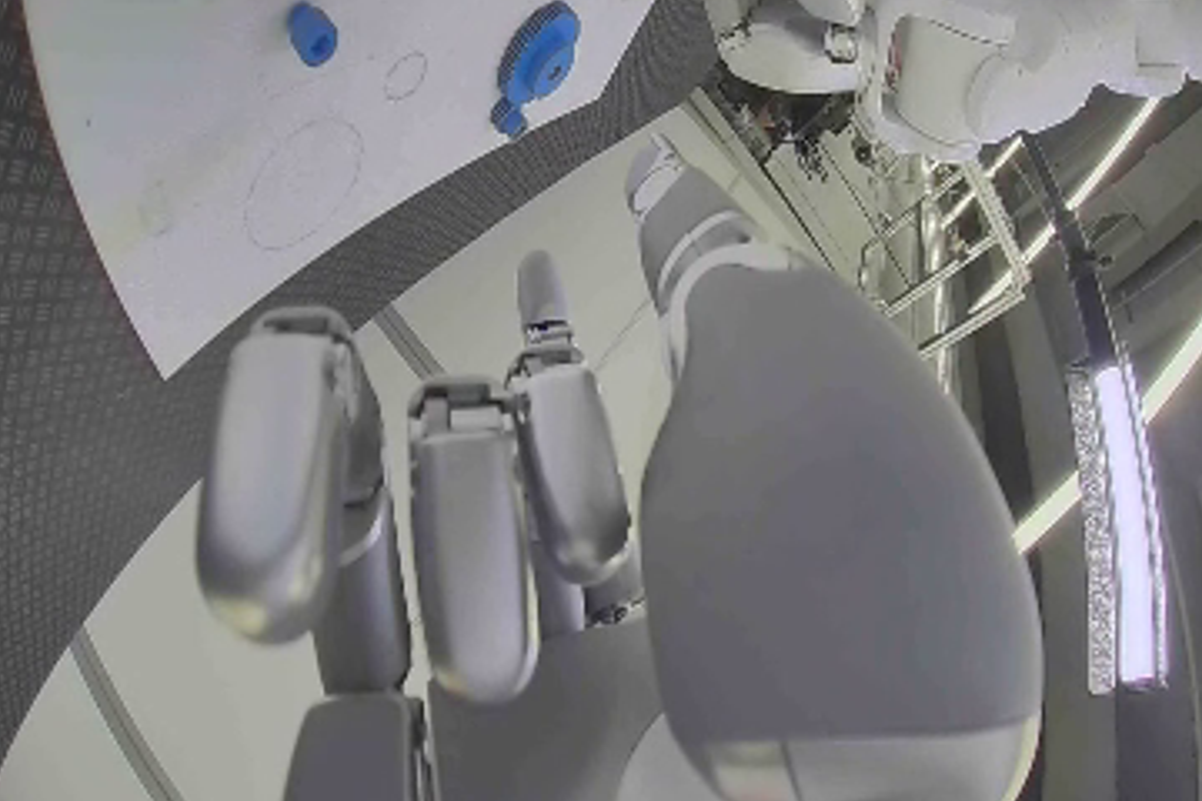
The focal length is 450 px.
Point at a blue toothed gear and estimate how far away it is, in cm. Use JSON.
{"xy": [532, 68], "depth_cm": 25.2}
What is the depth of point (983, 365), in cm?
261.7
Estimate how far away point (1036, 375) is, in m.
2.205
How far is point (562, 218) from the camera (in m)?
1.259
